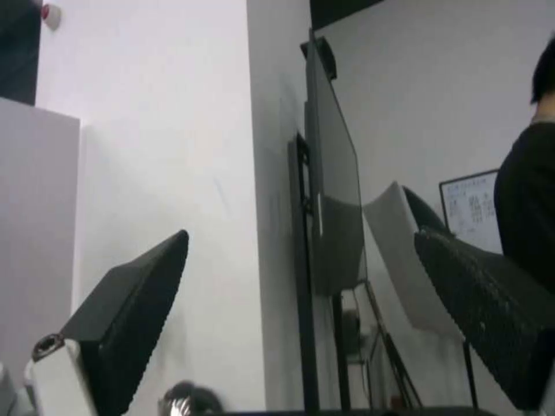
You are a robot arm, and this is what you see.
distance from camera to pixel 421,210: 5.3 feet.
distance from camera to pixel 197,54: 3.4 feet.
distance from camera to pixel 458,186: 7.7 feet.
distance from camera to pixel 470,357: 7.3 feet.
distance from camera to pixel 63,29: 4.5 feet.
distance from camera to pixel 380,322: 8.6 feet.
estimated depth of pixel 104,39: 4.1 feet.
